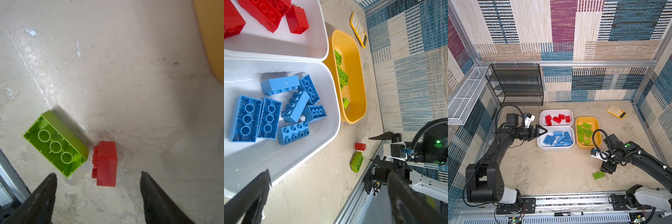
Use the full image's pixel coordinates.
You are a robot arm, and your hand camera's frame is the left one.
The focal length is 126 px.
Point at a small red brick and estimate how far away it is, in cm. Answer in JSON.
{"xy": [105, 164], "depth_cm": 12.3}
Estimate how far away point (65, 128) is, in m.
0.139
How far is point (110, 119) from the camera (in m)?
0.145
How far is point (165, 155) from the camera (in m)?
0.151
